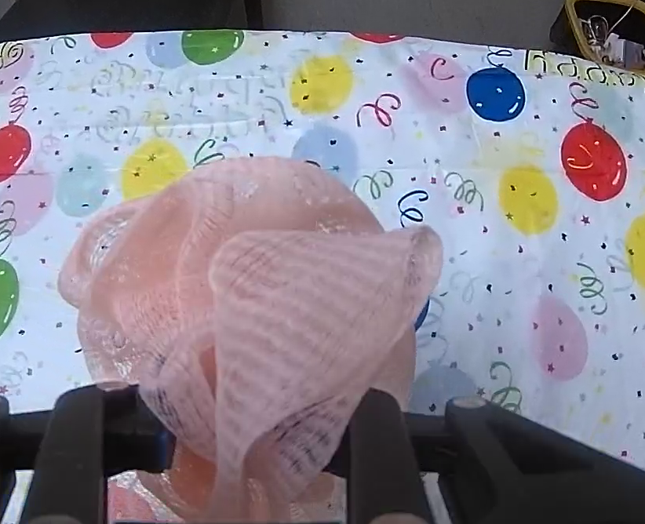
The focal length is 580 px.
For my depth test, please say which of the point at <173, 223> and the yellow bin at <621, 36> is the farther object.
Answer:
The yellow bin at <621, 36>
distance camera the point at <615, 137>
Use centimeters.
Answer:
About 32 cm
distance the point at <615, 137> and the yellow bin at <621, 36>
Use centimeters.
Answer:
About 92 cm
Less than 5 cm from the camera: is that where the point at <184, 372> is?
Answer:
No
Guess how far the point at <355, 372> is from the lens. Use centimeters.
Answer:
About 10 cm
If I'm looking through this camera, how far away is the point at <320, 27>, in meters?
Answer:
About 1.17 m
